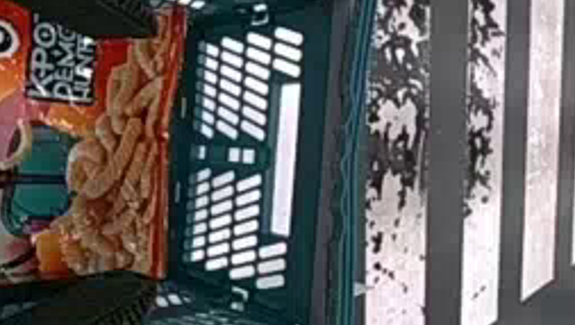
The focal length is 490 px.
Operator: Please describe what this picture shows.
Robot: A colourful snack bag lies between dark gripper fingers beside a dark teal plastic crate with slotted sides, with a surface of worn white and dark stripes to the right.
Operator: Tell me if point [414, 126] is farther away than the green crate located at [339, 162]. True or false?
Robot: true
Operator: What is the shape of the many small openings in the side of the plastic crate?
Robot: Elongated slots with rounded ends.
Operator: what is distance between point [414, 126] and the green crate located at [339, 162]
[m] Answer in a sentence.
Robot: The distance from point [414, 126] to the green crate located at [339, 162] is 1.71 m.
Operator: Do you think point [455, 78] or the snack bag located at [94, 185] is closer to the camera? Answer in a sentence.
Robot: Looking at point [455, 78] and the snack bag located at [94, 185], what sits nearer the lens is the snack bag located at [94, 185].
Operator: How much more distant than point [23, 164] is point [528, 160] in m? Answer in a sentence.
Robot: Point [528, 160] sits deeper in the scene than point [23, 164], by 2.47 m.
